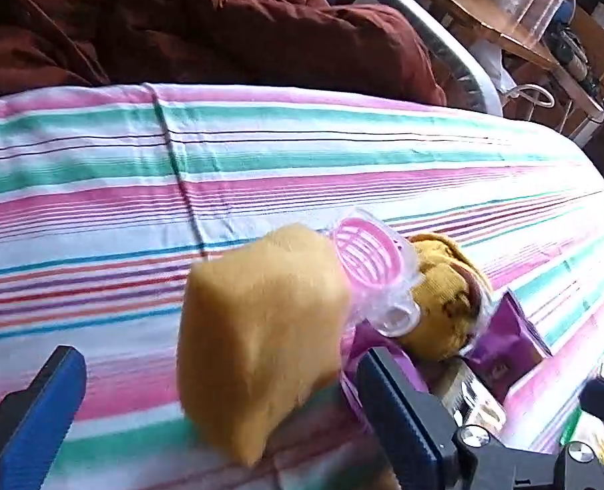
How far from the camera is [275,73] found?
0.42m

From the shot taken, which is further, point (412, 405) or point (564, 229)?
point (564, 229)

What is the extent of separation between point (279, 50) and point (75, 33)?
0.892ft

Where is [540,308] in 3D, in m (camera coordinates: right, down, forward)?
(0.205, 0.052, 0.302)

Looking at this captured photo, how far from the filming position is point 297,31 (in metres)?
0.39

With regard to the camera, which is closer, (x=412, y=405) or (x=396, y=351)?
(x=412, y=405)

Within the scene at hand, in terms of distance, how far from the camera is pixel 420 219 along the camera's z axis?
0.28 m

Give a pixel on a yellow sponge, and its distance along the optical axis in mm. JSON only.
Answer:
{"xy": [261, 339], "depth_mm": 113}

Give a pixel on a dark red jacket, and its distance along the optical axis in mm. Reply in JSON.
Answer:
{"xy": [124, 39], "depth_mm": 429}

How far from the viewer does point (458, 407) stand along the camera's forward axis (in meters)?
0.19

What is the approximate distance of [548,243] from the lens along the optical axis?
364 millimetres

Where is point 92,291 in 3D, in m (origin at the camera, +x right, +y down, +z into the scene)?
(-0.090, 0.021, 0.161)

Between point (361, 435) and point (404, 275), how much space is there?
3.10 inches

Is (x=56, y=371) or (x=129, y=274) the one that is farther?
(x=129, y=274)

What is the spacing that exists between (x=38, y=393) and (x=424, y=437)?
9.0cm

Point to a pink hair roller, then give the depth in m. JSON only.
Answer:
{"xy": [371, 259], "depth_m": 0.161}

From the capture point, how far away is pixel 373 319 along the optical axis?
0.590 ft

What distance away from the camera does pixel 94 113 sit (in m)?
0.21

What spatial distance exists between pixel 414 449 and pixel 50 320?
146 millimetres

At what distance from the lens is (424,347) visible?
0.20 metres
